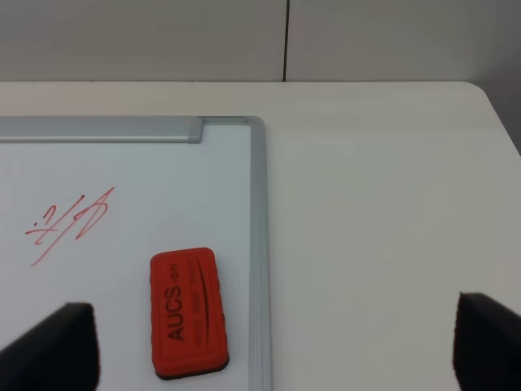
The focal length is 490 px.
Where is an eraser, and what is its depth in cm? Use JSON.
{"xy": [188, 313], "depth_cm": 37.9}
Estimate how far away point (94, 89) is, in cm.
62.0
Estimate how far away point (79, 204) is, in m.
0.487
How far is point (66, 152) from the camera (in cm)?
53.4
